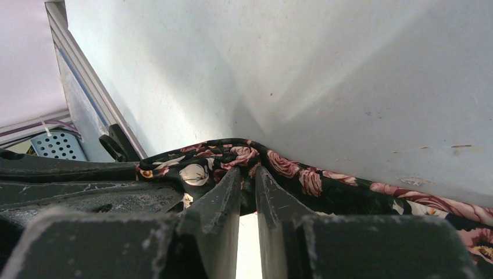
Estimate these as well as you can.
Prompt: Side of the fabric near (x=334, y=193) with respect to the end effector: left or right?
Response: right

